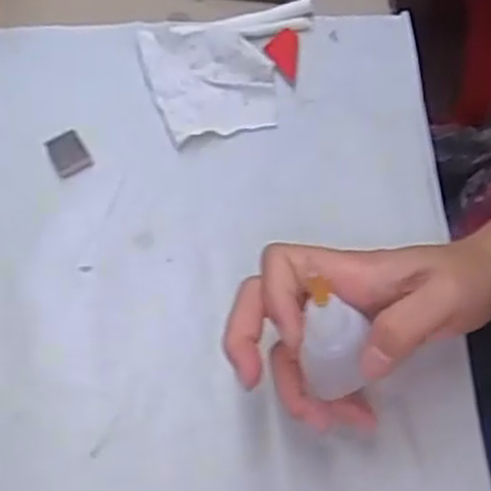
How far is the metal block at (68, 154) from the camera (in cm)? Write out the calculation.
Edges: (58, 134), (78, 174)
Real size ≈ 2.4 cm
Size in the image = sqrt((78 - 58)^2 + (174 - 134)^2) = 45 px
Focal length ≈ 760 px
Depth = focal length * real size / size in the image = 760 * 2.4 / 45 = 40.5 cm
